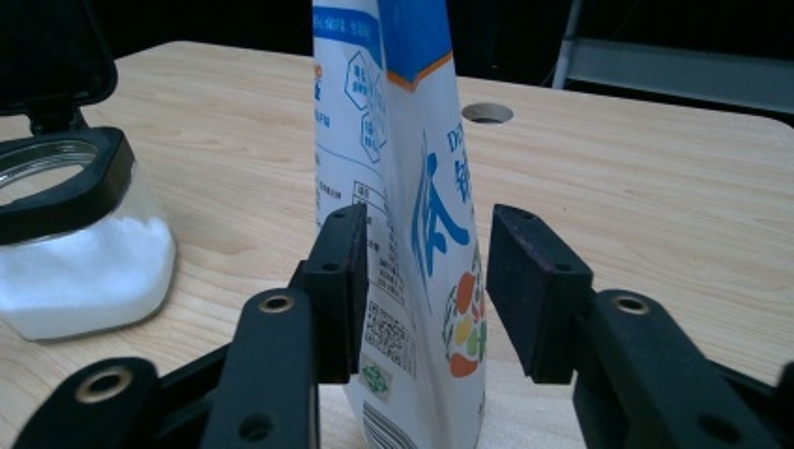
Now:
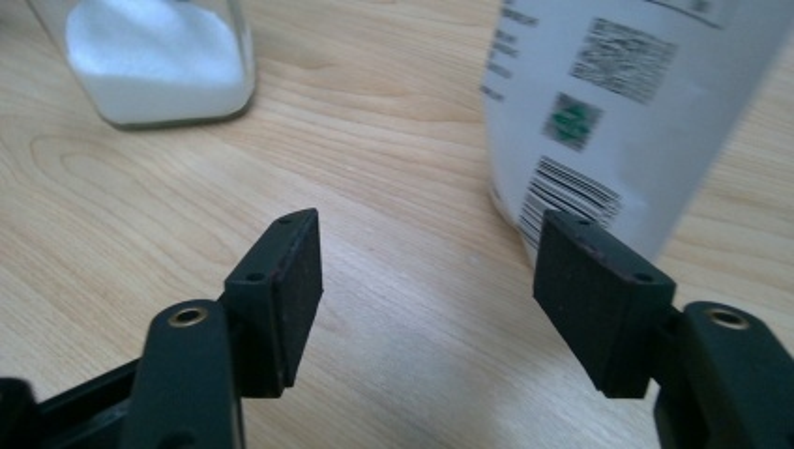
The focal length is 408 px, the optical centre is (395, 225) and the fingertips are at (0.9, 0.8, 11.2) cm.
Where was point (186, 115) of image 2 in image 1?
[98, 326]
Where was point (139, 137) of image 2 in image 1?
[54, 350]
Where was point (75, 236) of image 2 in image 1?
out of view
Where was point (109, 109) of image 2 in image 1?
[27, 331]
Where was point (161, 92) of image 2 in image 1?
[72, 314]
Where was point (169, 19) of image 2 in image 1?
[86, 242]
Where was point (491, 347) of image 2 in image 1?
out of view
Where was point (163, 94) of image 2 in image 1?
[74, 315]
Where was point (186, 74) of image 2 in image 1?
[95, 294]
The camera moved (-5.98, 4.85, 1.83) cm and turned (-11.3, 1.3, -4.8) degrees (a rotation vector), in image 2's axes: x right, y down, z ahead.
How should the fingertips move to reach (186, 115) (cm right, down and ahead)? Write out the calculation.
Match in image 1: (98, 326)
Lens distortion: small
Corrected for the turn = (98, 326) rotated by (11.3, -1.3, 4.8) degrees = (87, 219)
Shift in y = 219 - 115 = 104 px
Pixels from centre = 219 - 225 = -6 px
Depth = (focal length * move down - pixels from centre * move ahead) / shift = (408 * 4.85 - (-6) * 1.83) / 104 = (1978.8 - (-10.98)) / 104 = 1989.78 / 104 = 19.1 cm
Right of the camera = (x - centre x) * depth / focal length = (186 - 395) * 19.1 / 408 = -9.8 cm
Down from the camera = (y - centre y) * depth / focal length = (115 - 225) * 19.1 / 408 = -5.1 cm
From the fingertips = (right, down, depth) - fingertips = (-9.8, -5.1, 19.1) - (0.9, 0.8, 11.2) = (-10.7, -5.9, 7.9) cm
Between the fingers? no
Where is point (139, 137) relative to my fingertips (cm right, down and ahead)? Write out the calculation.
Match in image 1: (54, 350)
Lens distortion: small
Corrected for the turn = (54, 350) rotated by (11.3, -1.3, 4.8) degrees = (44, 239)
Shift in y = 239 - 137 = 102 px
Pixels from centre = 239 - 225 = 14 px
Depth = (focal length * move down - pixels from centre * move ahead) / shift = (408 * 4.85 - 14 * 1.83) / 102 = (1978.8 - 25.62) / 102 = 1953.18 / 102 = 19.1 cm
Right of the camera = (x - centre x) * depth / focal length = (139 - 395) * 19.1 / 408 = -12.0 cm
Down from the camera = (y - centre y) * depth / focal length = (137 - 225) * 19.1 / 408 = -4.1 cm
From the fingertips = (right, down, depth) - fingertips = (-12.0, -4.1, 19.1) - (0.9, 0.8, 11.2) = (-12.9, -4.9, 7.9) cm
Between the fingers? no
